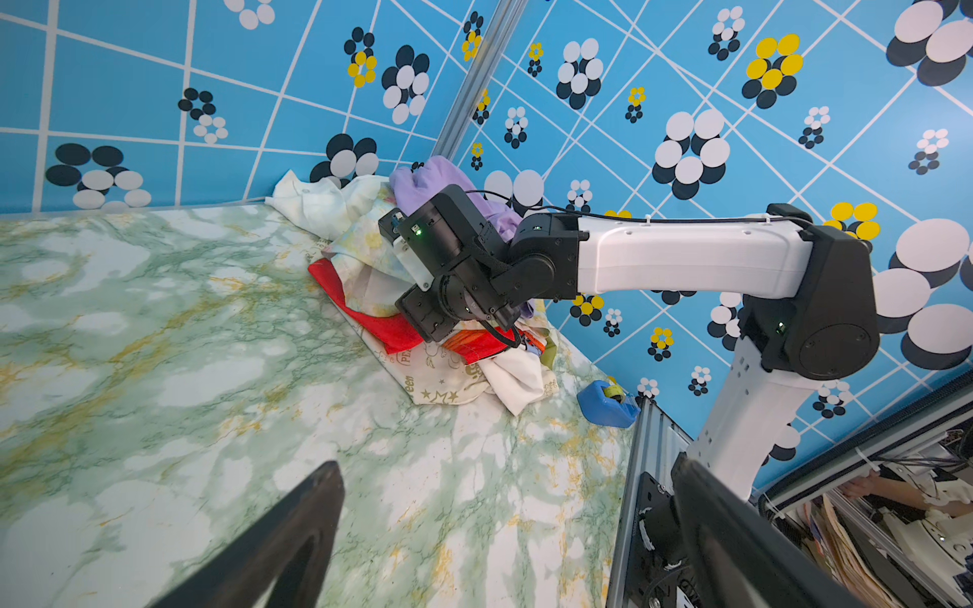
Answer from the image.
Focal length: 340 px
fingertips to the red cloth @ (397, 334) under 700 millimeters? Reply YES or NO.
Answer:
YES
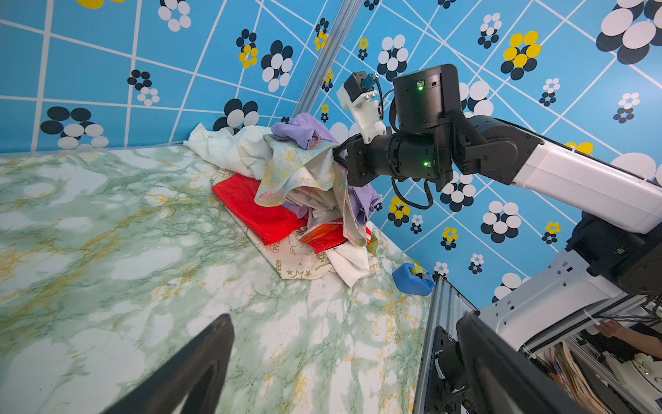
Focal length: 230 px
fingertips to the red cloth @ (272, 222) under 550 millimeters? Reply YES or NO.
Answer:
YES
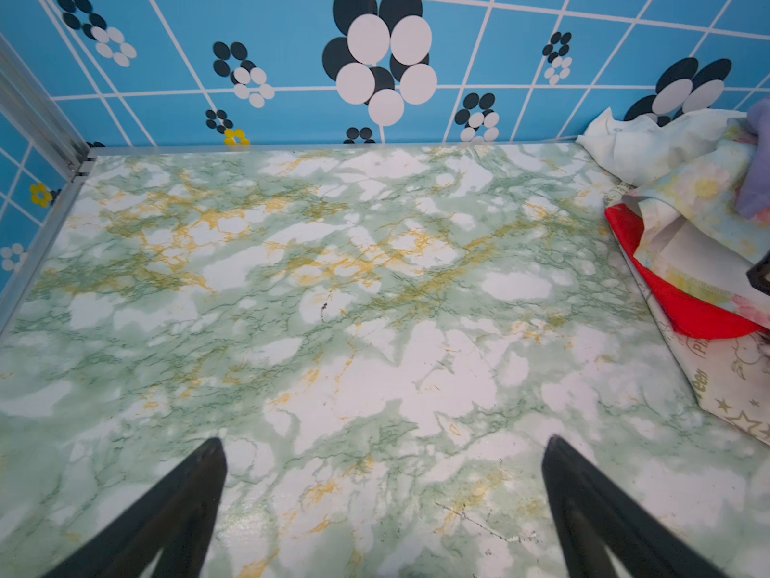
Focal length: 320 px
fingertips to the red cloth @ (700, 320) under 600 millimeters? Reply YES or NO.
Answer:
YES
